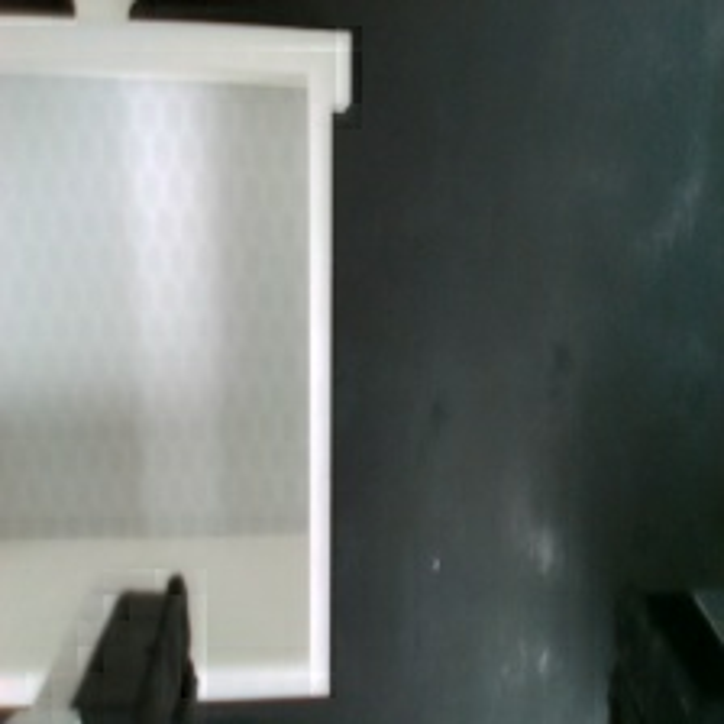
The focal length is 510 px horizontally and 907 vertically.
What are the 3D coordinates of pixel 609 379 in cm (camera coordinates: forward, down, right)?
(16.2, 0.4, 7.7)

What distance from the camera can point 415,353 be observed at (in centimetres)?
15.7

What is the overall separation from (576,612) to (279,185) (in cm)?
12.5

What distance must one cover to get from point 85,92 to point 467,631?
0.483ft

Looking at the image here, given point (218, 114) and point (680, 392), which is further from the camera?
point (680, 392)

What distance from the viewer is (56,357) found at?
14.9 cm

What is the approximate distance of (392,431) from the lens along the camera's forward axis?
0.16 metres

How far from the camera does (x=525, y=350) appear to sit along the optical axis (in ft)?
0.52

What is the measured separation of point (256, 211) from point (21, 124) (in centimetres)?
6.5

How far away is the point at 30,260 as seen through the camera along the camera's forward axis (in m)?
0.14

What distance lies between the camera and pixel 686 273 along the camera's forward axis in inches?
6.26

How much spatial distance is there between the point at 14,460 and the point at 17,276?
0.03 m

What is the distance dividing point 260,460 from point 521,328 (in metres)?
0.08

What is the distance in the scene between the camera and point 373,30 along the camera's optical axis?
0.14m

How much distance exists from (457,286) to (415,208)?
0.061 feet

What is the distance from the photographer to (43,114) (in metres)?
0.14

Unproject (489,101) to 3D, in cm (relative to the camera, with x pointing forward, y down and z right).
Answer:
(14.8, -4.1, 3.5)

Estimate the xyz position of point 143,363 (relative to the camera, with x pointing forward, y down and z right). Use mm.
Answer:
(151, 1, -66)

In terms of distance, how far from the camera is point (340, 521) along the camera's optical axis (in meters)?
0.16
